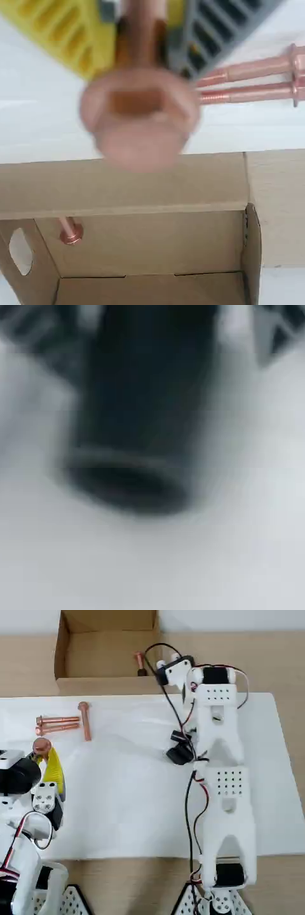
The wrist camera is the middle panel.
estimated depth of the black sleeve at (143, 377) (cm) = 8.8
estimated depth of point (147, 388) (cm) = 8.8
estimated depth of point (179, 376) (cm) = 8.6
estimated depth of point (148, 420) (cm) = 8.9
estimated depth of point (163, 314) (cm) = 8.6
